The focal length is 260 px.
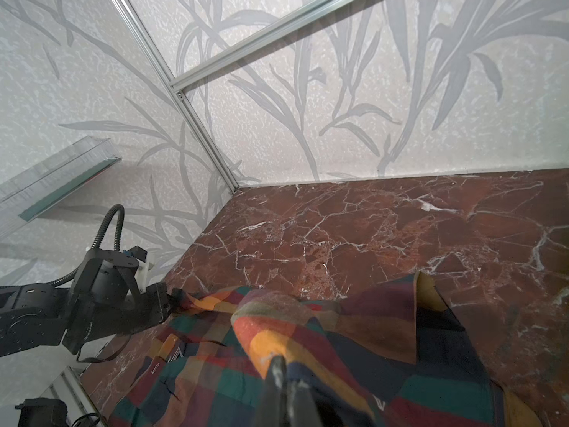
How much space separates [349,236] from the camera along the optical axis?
0.579 meters

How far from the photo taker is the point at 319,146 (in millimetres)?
762

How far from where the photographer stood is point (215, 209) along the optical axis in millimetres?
1027

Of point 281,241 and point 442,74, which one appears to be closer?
point 442,74

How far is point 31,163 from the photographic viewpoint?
2.034 feet

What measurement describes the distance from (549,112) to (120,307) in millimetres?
801

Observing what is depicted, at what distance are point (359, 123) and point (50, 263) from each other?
849mm

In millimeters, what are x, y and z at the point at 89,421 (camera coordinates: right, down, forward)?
(-395, 395, 511)

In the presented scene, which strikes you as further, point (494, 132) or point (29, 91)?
point (29, 91)

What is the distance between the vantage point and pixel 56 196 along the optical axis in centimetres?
58.5

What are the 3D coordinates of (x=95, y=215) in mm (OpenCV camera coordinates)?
(-531, 7, 722)

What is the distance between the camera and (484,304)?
37.0 cm

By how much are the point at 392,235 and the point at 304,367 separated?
1.621 ft

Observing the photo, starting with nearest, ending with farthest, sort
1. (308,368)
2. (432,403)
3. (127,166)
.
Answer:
(308,368) → (432,403) → (127,166)

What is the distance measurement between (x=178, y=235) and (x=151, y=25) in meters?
0.606

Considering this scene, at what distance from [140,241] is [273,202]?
1.429 ft

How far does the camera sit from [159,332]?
2.018 feet

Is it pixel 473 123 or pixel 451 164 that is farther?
pixel 451 164

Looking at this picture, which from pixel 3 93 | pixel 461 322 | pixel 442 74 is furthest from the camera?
pixel 3 93

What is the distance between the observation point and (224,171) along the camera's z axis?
1.032 meters

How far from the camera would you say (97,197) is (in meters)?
0.726

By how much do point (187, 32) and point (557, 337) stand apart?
95.0 cm

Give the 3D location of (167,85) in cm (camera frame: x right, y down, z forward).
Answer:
(-38.6, -39.5, 86.0)
